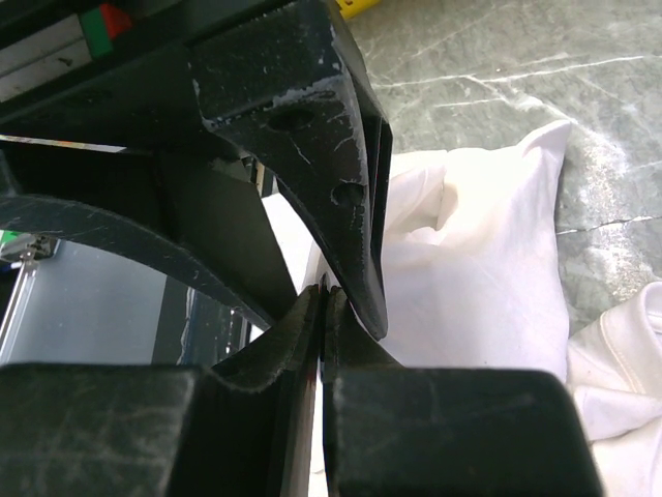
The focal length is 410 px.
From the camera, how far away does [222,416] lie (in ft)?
0.132

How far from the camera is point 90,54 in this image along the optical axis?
6.2 centimetres

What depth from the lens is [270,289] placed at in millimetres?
146

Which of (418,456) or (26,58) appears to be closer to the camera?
(418,456)

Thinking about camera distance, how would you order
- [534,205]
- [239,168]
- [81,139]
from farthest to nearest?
[534,205] → [239,168] → [81,139]

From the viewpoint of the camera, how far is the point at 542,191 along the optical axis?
0.251m

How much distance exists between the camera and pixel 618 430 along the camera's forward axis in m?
0.196

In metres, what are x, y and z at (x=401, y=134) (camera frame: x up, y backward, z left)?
(0.104, -0.375, -0.058)

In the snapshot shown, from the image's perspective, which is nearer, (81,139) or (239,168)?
(81,139)

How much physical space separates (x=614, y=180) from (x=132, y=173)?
28.7cm

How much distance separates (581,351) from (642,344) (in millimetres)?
33

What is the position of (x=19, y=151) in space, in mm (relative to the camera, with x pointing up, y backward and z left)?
(17, -71, 57)

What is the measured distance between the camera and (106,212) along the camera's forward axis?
8.6 cm

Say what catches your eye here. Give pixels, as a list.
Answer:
- white cloth [486, 269]

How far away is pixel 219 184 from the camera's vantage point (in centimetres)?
13.3

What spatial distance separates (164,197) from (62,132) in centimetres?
2.9

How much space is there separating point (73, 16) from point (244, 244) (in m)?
0.082

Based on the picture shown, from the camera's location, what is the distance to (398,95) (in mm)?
394
